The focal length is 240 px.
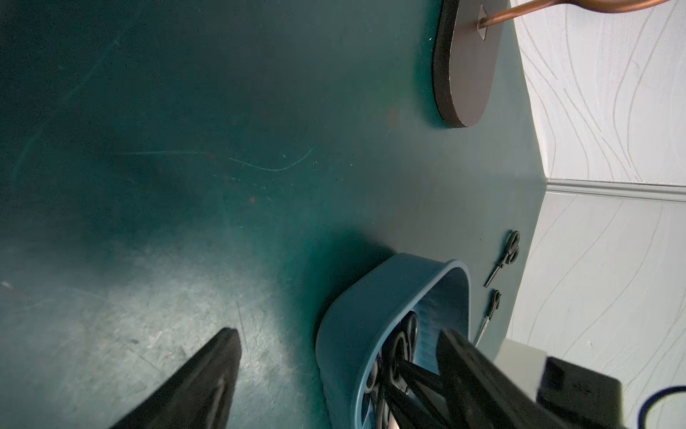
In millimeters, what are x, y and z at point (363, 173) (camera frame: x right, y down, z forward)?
(21, -28, 211)

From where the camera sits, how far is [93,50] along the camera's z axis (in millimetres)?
100

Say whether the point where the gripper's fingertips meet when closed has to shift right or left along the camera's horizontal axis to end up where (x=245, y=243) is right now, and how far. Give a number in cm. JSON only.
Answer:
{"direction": "left", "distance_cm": 6.0}

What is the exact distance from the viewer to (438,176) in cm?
29.4

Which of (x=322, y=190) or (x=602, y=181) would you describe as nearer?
(x=322, y=190)

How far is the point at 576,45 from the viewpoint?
40.1 centimetres

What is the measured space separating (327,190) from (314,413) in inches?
7.43

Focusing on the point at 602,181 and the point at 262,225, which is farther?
the point at 602,181

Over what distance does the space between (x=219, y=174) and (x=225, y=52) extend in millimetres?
62

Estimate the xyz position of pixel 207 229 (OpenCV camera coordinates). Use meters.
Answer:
(-0.076, 0.011, 0.137)

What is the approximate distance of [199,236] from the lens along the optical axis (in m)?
0.135

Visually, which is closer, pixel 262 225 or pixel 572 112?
pixel 262 225

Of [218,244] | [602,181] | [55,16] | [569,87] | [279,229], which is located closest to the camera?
[55,16]

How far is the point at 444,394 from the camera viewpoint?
0.314 feet

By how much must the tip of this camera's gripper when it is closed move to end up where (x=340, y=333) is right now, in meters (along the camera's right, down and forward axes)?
(0.000, 0.034, 0.079)

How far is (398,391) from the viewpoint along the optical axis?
7.88 inches

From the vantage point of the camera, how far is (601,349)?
55.8cm

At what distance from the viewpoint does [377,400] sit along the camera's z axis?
9.13 inches

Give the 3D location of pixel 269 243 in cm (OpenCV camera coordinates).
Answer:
(-4.7, 2.2, 16.3)

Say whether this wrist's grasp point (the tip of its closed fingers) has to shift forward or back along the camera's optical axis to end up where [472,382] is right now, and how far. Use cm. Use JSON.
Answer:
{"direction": "back", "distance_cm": 1.9}

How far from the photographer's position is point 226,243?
0.145 m

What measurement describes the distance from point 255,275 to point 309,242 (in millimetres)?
45

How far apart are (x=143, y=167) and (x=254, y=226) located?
0.208 ft

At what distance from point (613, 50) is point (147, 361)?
0.681m

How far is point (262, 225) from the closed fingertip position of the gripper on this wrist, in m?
0.090

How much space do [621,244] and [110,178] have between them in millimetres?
951

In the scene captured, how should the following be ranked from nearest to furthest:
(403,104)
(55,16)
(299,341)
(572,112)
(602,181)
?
(55,16)
(299,341)
(403,104)
(572,112)
(602,181)
